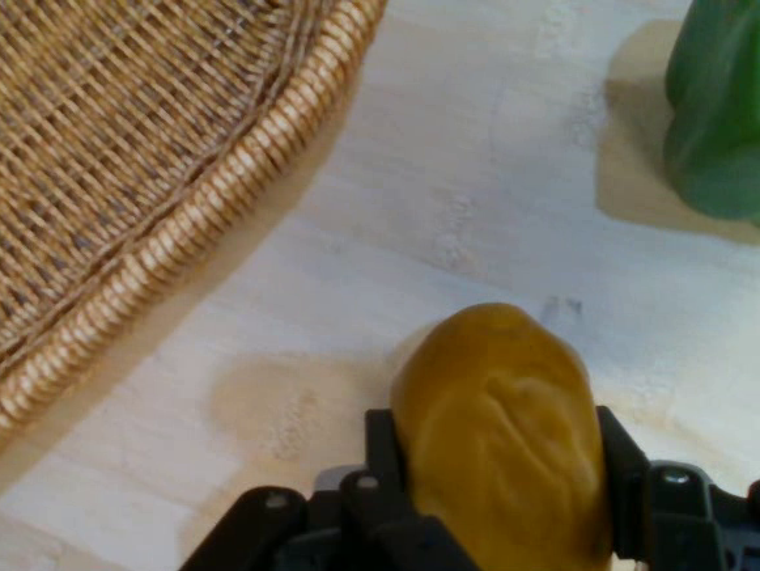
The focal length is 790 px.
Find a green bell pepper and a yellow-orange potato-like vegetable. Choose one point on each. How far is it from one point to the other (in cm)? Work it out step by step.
Green bell pepper: at (717, 110), depth: about 18.4 cm
Yellow-orange potato-like vegetable: at (499, 419), depth: about 15.7 cm
Gap in the image plane: about 8.7 cm
Depth gap = 18.4 - 15.7 = 2.7 cm
Straight-line distance = sqrt(gap in the image plane^2 + depth gap^2) = sqrt(8.7^2 + 2.7^2) = 9.1 cm
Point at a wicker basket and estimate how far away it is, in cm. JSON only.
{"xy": [93, 172], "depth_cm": 25.8}
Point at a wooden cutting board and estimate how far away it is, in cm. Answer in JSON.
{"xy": [355, 301], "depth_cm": 25.8}
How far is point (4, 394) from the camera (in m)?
0.18
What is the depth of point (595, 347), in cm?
24.4
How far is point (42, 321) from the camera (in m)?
0.25
